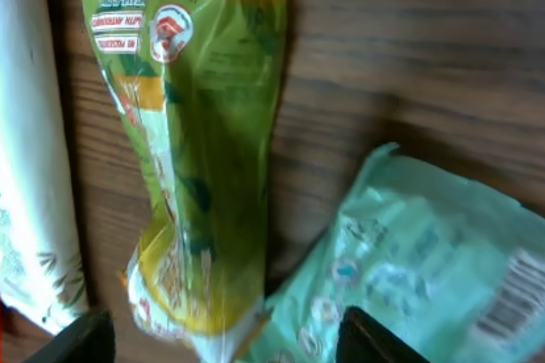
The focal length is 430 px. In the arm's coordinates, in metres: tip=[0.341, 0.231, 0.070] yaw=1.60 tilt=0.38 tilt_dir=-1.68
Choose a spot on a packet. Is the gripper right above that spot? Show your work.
Packet: at (184, 11)
Going straight down, the gripper lands at: (300, 192)
Error right in the picture ≈ -0.022 m
Error up in the picture ≈ 0.066 m
Picture right, in the arm's axes = (cos(yaw), sin(yaw)) = (cos(1.60), sin(1.60)) = (-0.029, 1.000)
Picture up, in the arm's axes = (-sin(yaw), cos(yaw)) = (-1.000, -0.029)
Move = error right × picture right + error up × picture up = -0.022 × (-0.029, 1.000) + 0.066 × (-1.000, -0.029) = (-0.065, -0.024) m
Goal = tip + move = (0.341, 0.231) + (-0.065, -0.024) = (0.276, 0.207) m
Distance to move = √((-0.065)² + (-0.024)²) = 0.069 m
Lined up (within 0.02 m)? 0.069 ≥ 0.02, so no
